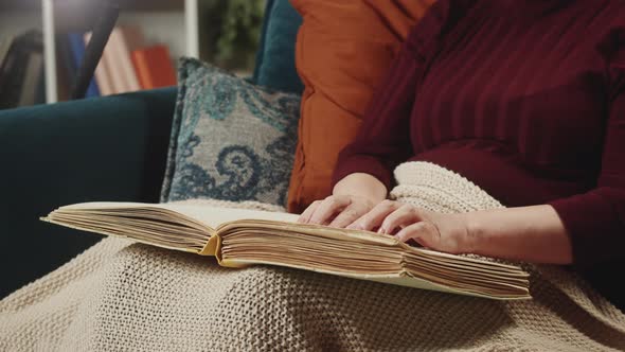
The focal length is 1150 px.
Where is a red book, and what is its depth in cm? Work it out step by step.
Location: (154, 67)
Edges: (140, 49), (167, 86)
Apparent span = sqrt((167 - 140)^2 + (86 - 49)^2) = 46 px
True span: about 10.7 cm
Depth = focal length * true span / apparent span = 1150 * 10.7 / 46 = 267.5 cm
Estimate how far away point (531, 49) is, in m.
1.375
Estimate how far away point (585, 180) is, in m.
1.299
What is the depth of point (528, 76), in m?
1.341
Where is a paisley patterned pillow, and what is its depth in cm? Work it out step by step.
Location: (229, 138)
Edges: (184, 58), (268, 203)
Apparent span = sqrt((268 - 184)^2 + (203 - 58)^2) = 168 px
True span: about 23.2 cm
Depth = focal length * true span / apparent span = 1150 * 23.2 / 168 = 158.8 cm
